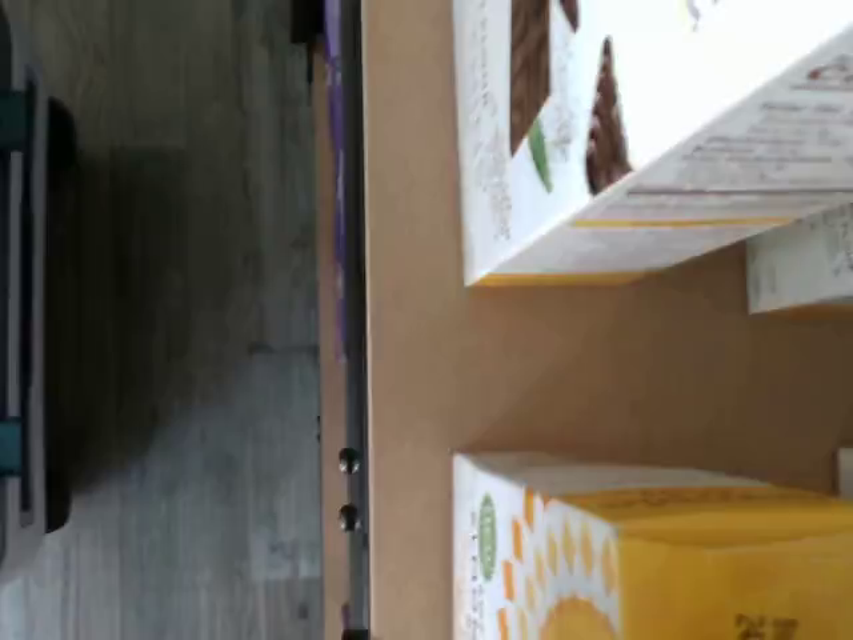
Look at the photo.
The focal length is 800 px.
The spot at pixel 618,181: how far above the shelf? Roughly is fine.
12 cm
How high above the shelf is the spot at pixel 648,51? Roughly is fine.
14 cm
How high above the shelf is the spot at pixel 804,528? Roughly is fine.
13 cm
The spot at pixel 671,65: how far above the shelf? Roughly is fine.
15 cm
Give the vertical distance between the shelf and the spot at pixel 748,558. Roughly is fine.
14 cm
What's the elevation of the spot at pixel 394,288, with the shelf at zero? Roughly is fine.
0 cm
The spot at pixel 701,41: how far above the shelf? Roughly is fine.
15 cm
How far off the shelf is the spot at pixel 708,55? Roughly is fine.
16 cm
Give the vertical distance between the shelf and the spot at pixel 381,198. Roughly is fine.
0 cm
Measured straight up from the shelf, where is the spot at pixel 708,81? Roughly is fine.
15 cm
